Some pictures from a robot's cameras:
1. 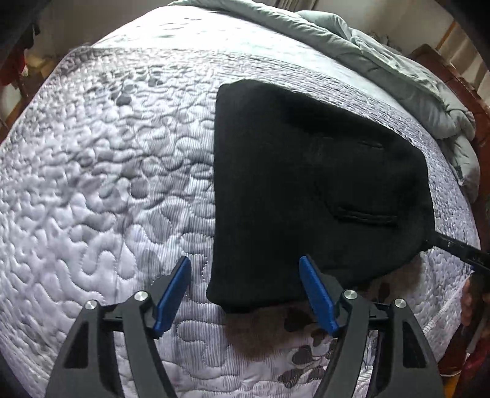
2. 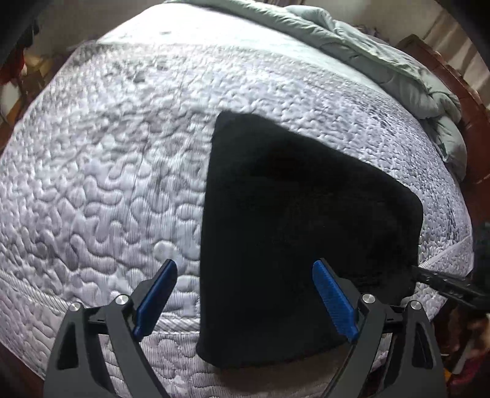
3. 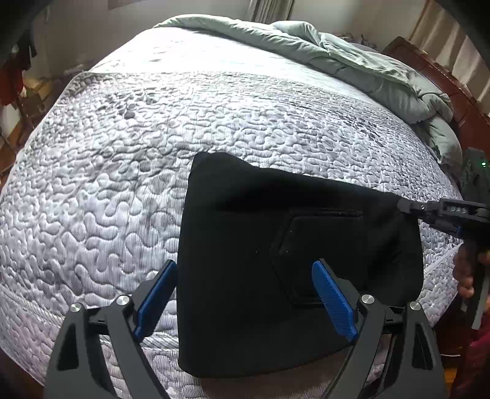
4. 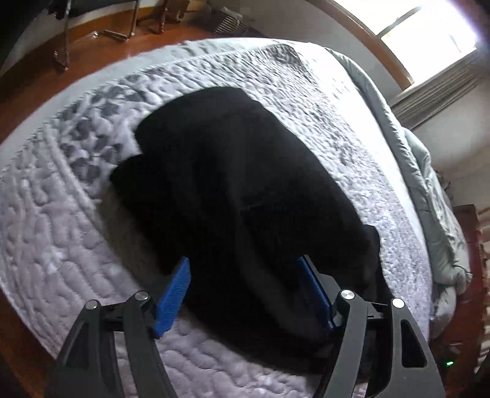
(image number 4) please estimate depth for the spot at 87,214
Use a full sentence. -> The distance between the camera and the spot at 87,214 comes out to 11 cm.
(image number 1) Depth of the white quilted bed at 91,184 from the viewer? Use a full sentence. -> The white quilted bed at 91,184 is at a depth of 13 cm.
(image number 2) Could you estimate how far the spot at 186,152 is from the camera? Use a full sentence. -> The camera sees the spot at 186,152 at a depth of 20 cm.
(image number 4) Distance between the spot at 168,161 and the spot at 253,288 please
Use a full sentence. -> The direct distance between the spot at 168,161 and the spot at 253,288 works out to 11 cm.
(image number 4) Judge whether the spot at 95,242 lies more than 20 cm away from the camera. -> No
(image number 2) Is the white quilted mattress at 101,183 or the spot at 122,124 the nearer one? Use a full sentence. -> Comparing how far the white quilted mattress at 101,183 and the spot at 122,124 are from the camera, the nearer is the white quilted mattress at 101,183.
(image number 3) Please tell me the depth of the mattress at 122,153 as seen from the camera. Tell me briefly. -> The depth of the mattress at 122,153 is 23 cm.
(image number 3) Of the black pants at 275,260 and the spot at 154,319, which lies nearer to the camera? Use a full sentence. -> Of the black pants at 275,260 and the spot at 154,319, the shallower in depth is the spot at 154,319.
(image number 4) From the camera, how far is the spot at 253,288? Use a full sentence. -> From where the picture was taken, the spot at 253,288 is about 13 cm away.
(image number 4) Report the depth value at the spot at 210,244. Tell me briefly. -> The spot at 210,244 is at a depth of 13 cm.
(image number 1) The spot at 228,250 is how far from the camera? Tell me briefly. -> The spot at 228,250 is at a depth of 11 cm.
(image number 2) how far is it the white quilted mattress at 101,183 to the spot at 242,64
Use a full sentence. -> The actual distance between the white quilted mattress at 101,183 and the spot at 242,64 is close to 37 cm.
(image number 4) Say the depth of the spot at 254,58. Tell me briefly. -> The depth of the spot at 254,58 is 33 cm.
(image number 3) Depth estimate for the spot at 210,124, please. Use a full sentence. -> From the lens, the spot at 210,124 is about 29 cm away.
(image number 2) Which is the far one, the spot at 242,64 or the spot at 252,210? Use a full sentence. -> From the camera's viewpoint, the farther of the spot at 242,64 and the spot at 252,210 is the spot at 242,64.
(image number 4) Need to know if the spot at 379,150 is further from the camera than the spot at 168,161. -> Yes
